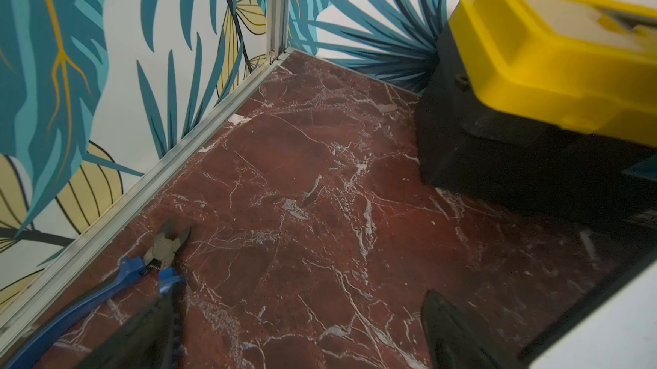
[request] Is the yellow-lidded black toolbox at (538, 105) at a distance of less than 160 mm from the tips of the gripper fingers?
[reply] No
